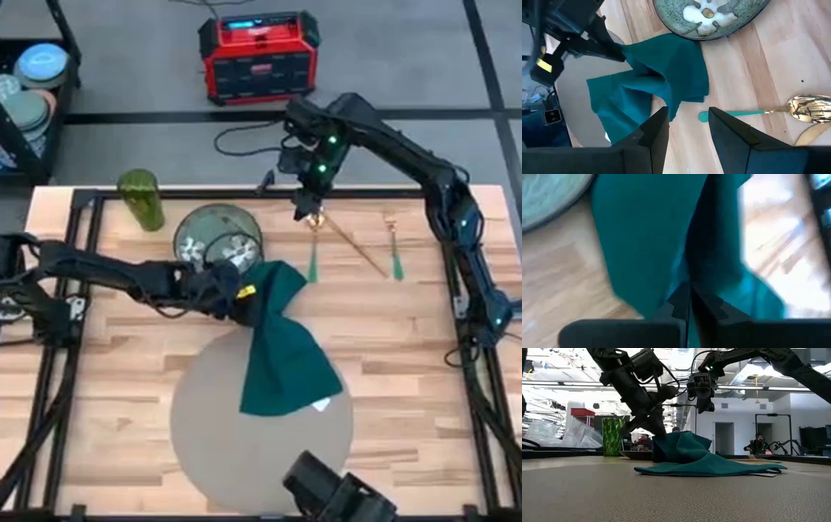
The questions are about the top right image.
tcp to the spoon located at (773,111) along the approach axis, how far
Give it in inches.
Projected onto the approach axis, the distance from the fingertips to the spoon located at (773,111) comes to 5 inches.

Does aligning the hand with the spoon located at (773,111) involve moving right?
yes

